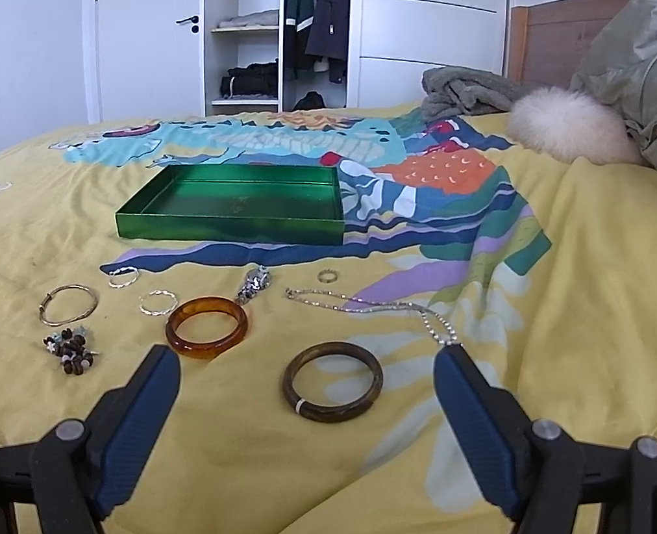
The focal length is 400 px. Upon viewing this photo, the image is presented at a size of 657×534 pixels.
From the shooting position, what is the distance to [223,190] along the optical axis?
638mm

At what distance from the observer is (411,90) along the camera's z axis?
1.68 metres

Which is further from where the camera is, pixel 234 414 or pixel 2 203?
pixel 2 203

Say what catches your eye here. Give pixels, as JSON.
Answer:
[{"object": "dark bangle", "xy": [332, 382]}]

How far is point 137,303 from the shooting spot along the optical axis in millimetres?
375

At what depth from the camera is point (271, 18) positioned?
66.43 inches

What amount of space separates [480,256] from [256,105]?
1809mm

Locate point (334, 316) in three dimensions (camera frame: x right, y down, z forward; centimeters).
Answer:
(0.6, 4.6, 37.0)

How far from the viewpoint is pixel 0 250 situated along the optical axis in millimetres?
422

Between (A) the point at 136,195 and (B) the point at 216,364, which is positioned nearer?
(B) the point at 216,364

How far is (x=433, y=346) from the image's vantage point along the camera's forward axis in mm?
324

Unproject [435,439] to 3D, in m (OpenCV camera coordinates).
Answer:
(0.073, 0.117, 0.245)

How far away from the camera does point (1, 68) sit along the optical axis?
4.753ft

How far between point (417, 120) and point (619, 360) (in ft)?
3.40

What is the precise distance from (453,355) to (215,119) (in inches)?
49.83

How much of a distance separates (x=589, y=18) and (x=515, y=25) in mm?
567

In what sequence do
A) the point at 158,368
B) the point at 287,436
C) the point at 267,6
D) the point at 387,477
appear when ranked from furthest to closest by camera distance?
the point at 267,6 > the point at 287,436 > the point at 387,477 > the point at 158,368

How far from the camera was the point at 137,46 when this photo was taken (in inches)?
82.95
